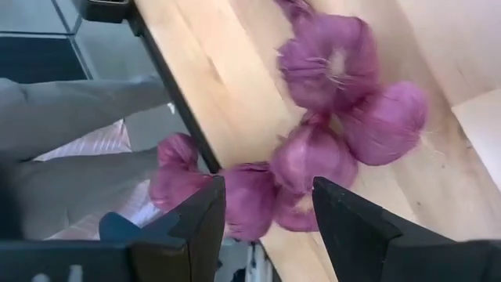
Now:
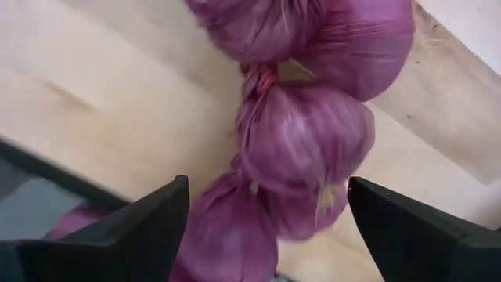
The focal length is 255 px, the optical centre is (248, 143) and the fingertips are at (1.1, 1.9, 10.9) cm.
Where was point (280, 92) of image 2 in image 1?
[310, 129]
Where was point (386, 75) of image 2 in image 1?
[377, 154]
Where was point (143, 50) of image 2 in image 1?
[264, 66]
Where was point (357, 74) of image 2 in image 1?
[359, 143]
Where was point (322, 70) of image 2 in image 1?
[346, 131]
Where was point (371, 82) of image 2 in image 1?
[367, 153]
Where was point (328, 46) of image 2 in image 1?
[354, 118]
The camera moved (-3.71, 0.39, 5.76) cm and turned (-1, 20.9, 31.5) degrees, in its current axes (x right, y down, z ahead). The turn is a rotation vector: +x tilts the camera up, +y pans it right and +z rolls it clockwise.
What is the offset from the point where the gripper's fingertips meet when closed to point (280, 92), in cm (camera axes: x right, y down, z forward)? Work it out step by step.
In image 1: (310, 129)
Lens distortion: small
Without the rotation = (310, 129) rotated by (1, -20.9, -31.5) degrees = (203, 120)
Parallax in x = 203 − 280 = -77 px
Pixels from centre = 203 − 248 = -45 px
Depth = (focal length × move right − pixels from centre × move ahead) ÷ parallax = (255 × (-3.71) − (-45) × 5.76) ÷ (-77) = (-946.05 − (-259.2)) ÷ (-77) = -686.85 ÷ (-77) = 8.9 cm
Right of the camera = (x − centre x) × depth ÷ focal length = (280 − 248) × 8.9 ÷ 255 = 1.1 cm
Down from the camera = (y − centre y) × depth ÷ focal length = (92 − 143) × 8.9 ÷ 255 = -1.8 cm
From the fingertips = (right, down, depth) − fingertips = (1.1, -1.8, 8.9) − (1.1, 1.9, 10.9) = (0.0, -3.7, -2.0) cm
Is that point where the fingertips would close? no
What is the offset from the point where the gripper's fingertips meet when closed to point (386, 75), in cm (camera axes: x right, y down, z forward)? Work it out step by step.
In image 1: (377, 154)
Lens distortion: small
Without the rotation = (377, 154) rotated by (1, -20.9, -31.5) degrees = (266, 110)
Parallax in x = 266 − 386 = -120 px
Pixels from centre = 266 − 248 = 18 px
Depth = (focal length × move right − pixels from centre × move ahead) ÷ parallax = (255 × (-3.71) − 18 × 5.76) ÷ (-120) = (-946.05 − 103.68) ÷ (-120) = -1049.73 ÷ (-120) = 8.7 cm
Right of the camera = (x − centre x) × depth ÷ focal length = (386 − 248) × 8.7 ÷ 255 = 4.7 cm
Down from the camera = (y − centre y) × depth ÷ focal length = (75 − 143) × 8.7 ÷ 255 = -2.3 cm
From the fingertips = (right, down, depth) − fingertips = (4.7, -2.3, 8.7) − (1.1, 1.9, 10.9) = (3.6, -4.2, -2.2) cm
Is that point where the fingertips would close? no
